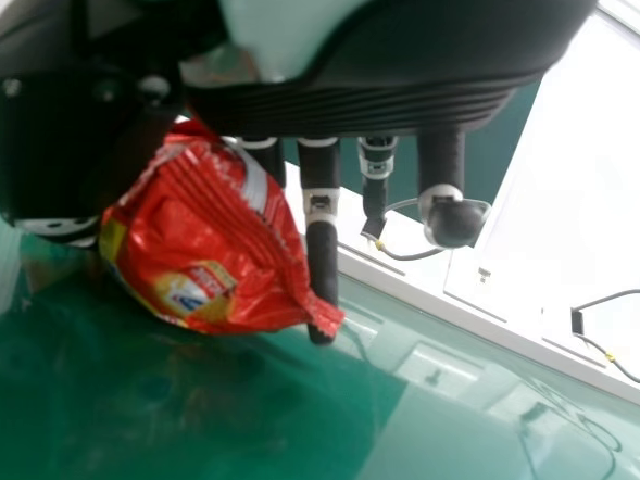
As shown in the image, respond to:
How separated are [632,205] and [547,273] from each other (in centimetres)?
16.1

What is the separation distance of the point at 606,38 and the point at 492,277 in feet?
1.29

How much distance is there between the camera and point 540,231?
51.5 centimetres

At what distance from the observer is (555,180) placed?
50.2 cm

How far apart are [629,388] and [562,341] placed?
0.11 metres

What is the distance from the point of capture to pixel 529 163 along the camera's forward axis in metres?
0.51

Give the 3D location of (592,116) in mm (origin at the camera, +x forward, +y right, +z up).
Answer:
(477, 375, 173)

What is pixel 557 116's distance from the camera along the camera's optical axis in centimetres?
49.1

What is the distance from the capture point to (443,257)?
0.49 m

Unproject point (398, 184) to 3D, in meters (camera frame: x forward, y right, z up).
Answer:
(0.554, 0.107, 0.078)

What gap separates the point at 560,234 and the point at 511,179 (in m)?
0.10

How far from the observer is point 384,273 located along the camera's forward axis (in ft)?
1.44

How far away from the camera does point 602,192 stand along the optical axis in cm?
48.4

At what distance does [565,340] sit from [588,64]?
1.253 ft

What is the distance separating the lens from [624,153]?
46.9 cm

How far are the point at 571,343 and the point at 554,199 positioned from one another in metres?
0.20

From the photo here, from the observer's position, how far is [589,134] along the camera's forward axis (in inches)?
18.93

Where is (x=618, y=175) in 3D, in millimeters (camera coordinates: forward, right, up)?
(475, 414, 91)
